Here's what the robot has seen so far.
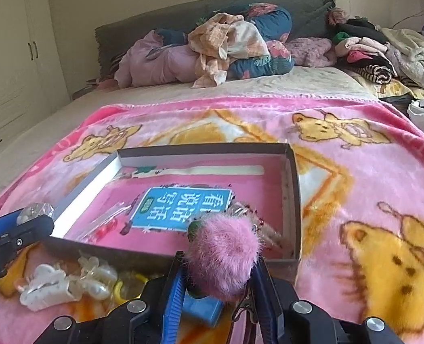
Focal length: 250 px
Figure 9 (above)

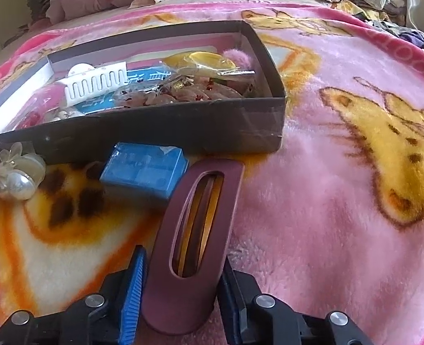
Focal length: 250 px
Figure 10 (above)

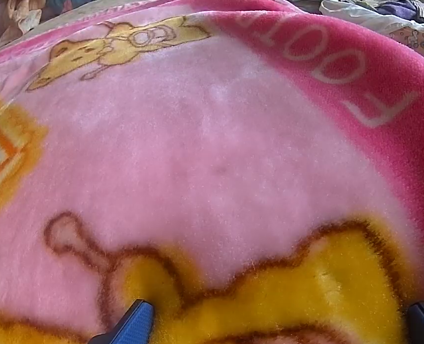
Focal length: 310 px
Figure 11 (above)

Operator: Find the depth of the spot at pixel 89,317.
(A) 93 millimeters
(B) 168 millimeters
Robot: A
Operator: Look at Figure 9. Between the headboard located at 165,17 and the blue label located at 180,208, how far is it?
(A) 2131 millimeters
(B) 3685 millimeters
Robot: A
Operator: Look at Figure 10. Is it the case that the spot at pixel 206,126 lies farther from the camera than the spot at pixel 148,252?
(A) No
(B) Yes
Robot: B
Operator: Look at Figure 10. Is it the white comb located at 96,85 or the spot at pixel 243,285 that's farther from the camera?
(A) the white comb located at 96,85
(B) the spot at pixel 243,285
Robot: A
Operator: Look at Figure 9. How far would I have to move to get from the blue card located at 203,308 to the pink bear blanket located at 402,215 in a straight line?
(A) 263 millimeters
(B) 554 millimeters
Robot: A
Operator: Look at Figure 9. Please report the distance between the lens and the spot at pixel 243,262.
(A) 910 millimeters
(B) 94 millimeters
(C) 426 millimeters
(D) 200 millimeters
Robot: B
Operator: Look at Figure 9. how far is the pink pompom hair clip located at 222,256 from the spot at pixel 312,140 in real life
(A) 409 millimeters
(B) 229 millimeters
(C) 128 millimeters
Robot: A
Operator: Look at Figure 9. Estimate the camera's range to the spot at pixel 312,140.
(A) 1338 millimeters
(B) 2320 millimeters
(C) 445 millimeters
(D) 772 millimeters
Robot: C
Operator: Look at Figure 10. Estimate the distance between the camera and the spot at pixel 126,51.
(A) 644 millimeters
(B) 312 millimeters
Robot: B
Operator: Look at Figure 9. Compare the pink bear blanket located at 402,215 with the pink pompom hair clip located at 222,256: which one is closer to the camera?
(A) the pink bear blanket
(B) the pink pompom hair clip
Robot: B
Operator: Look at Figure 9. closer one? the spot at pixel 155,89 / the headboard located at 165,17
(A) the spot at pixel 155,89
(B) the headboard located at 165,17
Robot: A
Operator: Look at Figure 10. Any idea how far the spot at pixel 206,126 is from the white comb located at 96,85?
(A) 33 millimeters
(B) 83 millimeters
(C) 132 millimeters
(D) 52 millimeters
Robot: C
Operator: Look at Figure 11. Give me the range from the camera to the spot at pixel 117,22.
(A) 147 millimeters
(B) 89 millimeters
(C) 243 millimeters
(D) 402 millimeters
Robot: D
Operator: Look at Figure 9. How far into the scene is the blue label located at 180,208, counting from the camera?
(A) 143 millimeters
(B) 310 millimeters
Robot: B
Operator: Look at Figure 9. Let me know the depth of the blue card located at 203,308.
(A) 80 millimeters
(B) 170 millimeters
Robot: B
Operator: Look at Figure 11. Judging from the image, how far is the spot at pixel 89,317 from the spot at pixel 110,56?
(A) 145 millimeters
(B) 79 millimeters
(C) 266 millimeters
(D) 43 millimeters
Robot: C
